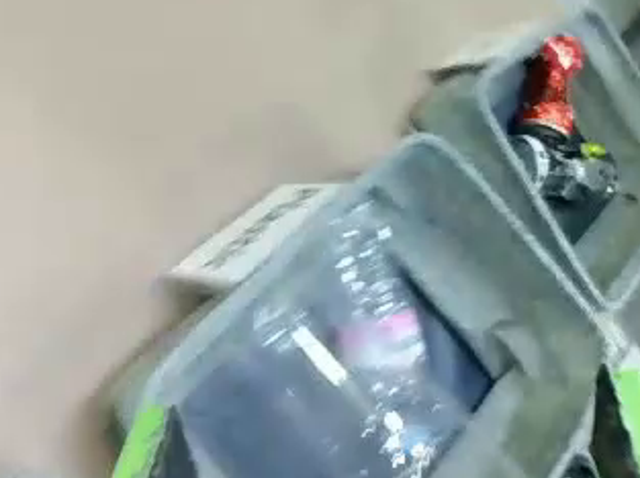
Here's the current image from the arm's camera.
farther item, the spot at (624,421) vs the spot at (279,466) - The spot at (279,466)
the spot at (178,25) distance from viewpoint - 51.2 cm
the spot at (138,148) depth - 46.6 cm
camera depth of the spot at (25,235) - 40.7 cm
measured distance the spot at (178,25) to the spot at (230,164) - 11.0 cm
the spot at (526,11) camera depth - 77.8 cm
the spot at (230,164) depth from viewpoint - 50.3 cm
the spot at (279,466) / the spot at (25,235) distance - 20.8 cm
